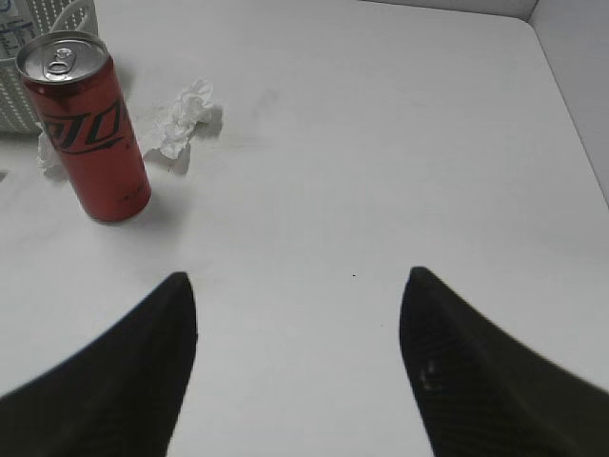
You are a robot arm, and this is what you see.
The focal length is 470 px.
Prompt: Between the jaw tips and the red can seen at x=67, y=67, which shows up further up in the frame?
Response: In the frame, the red can seen at x=67, y=67 appears further up.

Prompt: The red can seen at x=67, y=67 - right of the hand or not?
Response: Nope

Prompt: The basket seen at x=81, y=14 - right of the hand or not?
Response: Nope

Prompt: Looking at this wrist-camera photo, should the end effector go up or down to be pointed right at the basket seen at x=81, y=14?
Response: I'd say up.

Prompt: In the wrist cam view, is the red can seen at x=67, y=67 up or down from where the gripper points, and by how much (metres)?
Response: 0.036 m up in the tool frame.

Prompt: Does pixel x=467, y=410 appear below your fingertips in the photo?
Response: Yep.

